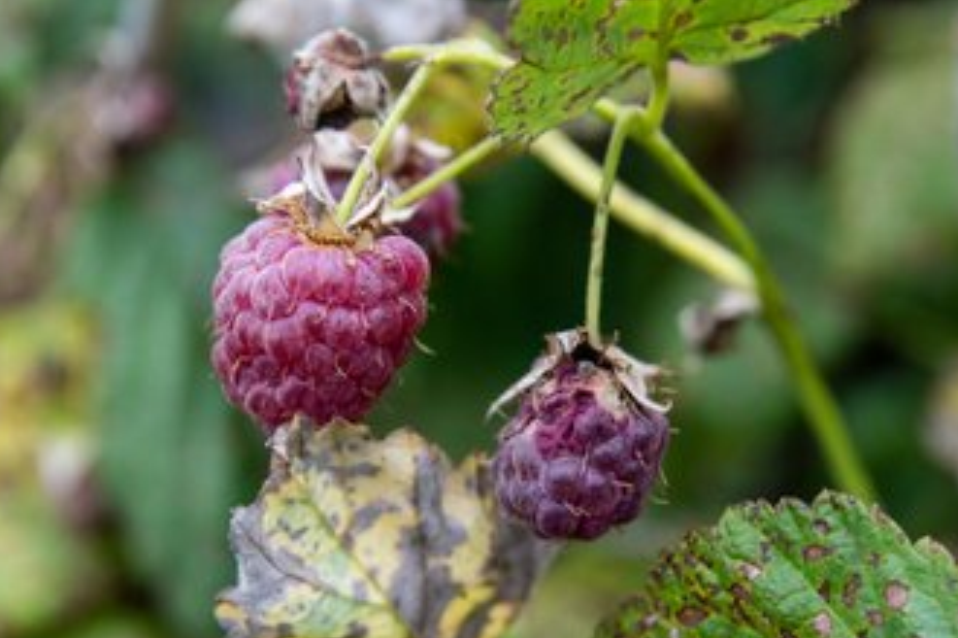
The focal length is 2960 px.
> How far from the camera would you say the raspberry located at (313, 316) is, in millimetres?
238 mm
> Verify: the spot at pixel (743, 604) has smaller depth from the camera than the spot at pixel (147, 502).
Yes
> Depth reading at the withered leaf located at (371, 581), in millimetres?
258 mm
> Depth of the spot at pixel (74, 470) from the viewer, in millimetres?
400 mm
> Say the depth of the leaf located at (164, 374). Use millimetres.
397 mm
